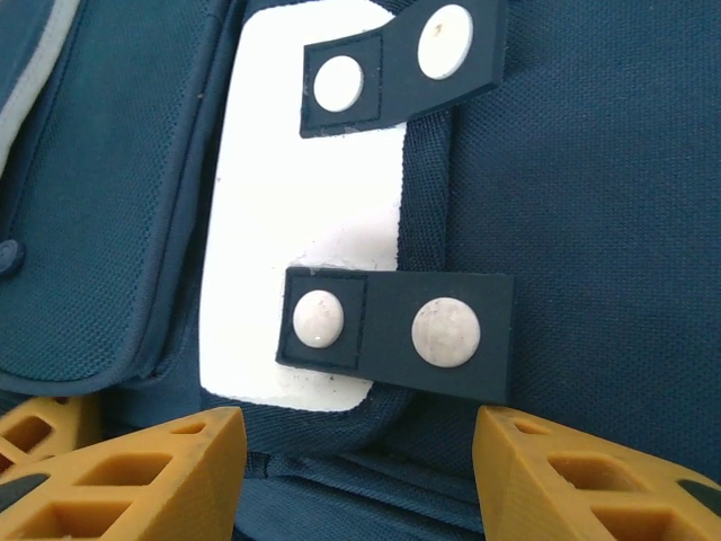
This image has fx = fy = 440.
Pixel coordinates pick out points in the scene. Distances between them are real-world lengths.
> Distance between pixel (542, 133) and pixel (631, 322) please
around 0.046 m
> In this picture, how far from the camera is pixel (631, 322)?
around 0.090 m
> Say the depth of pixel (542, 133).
around 0.102 m
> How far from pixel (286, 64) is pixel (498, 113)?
around 0.061 m
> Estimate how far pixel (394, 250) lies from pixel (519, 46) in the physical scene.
around 0.058 m
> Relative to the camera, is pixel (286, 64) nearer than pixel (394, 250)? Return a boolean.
false
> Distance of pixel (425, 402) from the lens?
around 0.107 m
